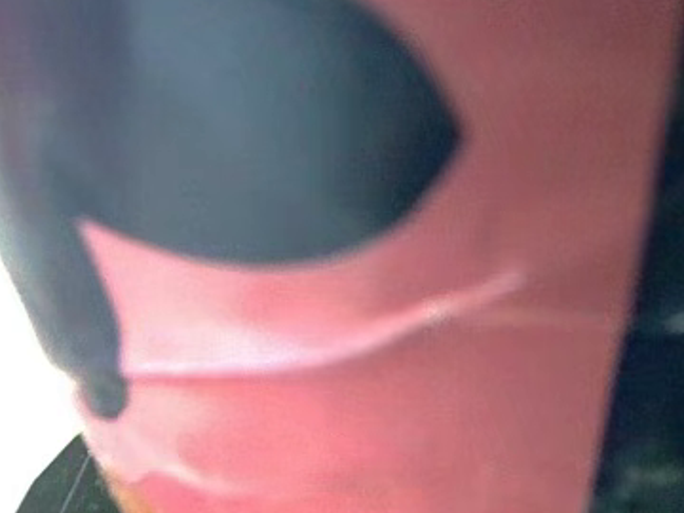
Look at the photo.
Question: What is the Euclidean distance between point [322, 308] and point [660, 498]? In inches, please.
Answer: 1.0 in

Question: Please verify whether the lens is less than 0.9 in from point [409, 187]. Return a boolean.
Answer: false

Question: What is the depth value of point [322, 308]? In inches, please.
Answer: 1.8 in

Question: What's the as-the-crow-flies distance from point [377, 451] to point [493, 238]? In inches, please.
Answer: 0.7 in

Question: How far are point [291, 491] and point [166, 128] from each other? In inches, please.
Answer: 1.0 in

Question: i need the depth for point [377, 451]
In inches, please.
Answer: 1.9 in

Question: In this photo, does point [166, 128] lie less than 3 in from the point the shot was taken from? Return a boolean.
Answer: true

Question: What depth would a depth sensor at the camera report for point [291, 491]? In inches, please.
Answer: 2.1 in

